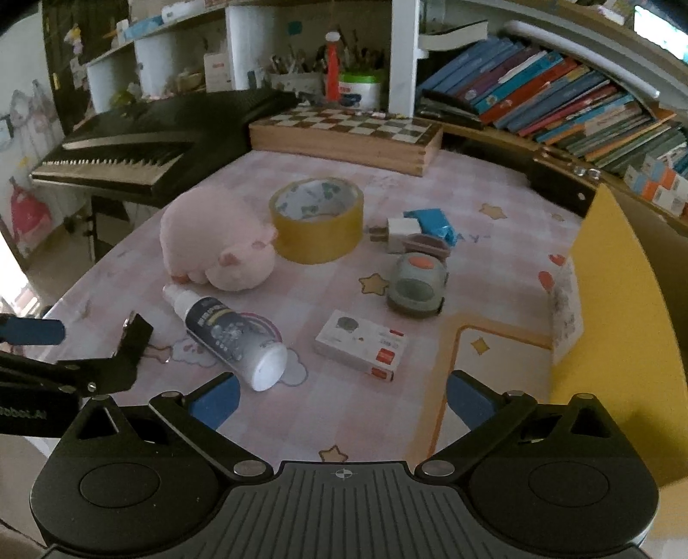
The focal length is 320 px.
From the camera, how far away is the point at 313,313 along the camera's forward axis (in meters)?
0.237

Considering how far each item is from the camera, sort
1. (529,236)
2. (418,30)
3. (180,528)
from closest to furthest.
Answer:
(180,528) → (529,236) → (418,30)

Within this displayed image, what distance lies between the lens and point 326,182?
304 mm

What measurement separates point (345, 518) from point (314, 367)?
0.164 metres

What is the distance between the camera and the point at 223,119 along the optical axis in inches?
18.73

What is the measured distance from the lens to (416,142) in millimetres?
377

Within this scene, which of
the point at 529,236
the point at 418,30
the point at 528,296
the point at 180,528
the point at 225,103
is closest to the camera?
the point at 180,528

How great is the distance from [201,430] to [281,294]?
18.6 centimetres

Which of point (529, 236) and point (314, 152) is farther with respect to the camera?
point (314, 152)

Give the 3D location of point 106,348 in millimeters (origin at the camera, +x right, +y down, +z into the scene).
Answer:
(-194, 42, 207)

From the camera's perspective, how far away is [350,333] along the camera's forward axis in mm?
207

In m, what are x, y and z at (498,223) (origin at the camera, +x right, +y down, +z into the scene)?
(0.173, -0.084, 0.329)

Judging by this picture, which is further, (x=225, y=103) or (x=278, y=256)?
(x=225, y=103)

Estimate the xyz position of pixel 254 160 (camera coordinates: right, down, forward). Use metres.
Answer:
(-0.138, -0.207, 0.442)

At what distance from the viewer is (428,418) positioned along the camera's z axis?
18.0cm

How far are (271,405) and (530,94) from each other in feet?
2.001

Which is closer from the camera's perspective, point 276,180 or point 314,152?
point 276,180

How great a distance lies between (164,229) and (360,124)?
326 mm

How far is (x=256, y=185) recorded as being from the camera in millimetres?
380

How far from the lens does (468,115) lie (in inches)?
18.55

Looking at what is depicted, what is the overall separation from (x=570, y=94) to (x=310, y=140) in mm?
468

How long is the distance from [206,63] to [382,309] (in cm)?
82.8

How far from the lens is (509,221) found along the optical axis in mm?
335
